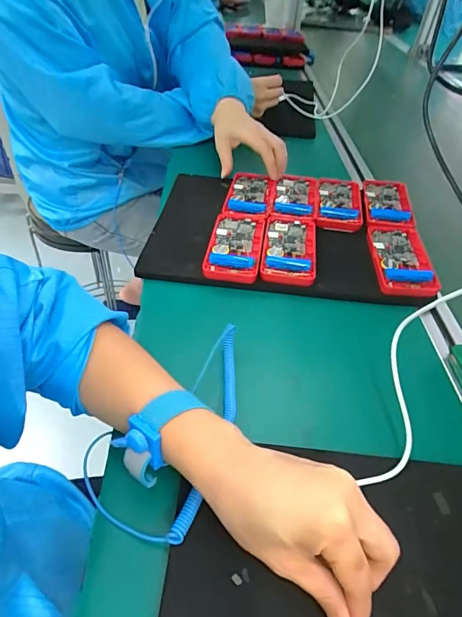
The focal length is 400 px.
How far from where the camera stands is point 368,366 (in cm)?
45.9

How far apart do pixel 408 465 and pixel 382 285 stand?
0.208 metres

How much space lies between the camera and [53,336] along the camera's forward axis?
28.8 cm

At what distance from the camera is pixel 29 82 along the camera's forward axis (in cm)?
64.8

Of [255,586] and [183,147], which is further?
[183,147]

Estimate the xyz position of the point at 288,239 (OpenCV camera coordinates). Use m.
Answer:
(0.072, -0.086, 0.501)

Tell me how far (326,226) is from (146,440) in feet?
1.275

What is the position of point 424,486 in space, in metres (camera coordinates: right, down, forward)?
(0.143, 0.131, 0.296)

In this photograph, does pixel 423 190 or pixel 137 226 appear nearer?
pixel 137 226

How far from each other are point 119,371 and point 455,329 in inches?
14.72

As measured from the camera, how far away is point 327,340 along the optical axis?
46.5 centimetres

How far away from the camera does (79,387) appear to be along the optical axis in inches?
11.53

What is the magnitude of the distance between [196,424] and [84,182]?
70.9 centimetres

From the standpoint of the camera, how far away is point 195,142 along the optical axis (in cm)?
73.3

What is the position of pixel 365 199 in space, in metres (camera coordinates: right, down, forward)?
(0.195, -0.159, 0.582)

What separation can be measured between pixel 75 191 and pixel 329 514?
31.91 inches

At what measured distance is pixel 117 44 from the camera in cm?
72.1

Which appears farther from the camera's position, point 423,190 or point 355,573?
point 423,190

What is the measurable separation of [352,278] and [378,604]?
1.022 feet

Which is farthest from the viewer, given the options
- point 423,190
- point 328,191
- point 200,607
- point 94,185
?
point 423,190

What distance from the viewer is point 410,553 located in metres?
0.264

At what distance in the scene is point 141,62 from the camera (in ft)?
2.517

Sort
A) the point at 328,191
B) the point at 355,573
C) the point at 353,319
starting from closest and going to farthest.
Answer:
1. the point at 355,573
2. the point at 353,319
3. the point at 328,191
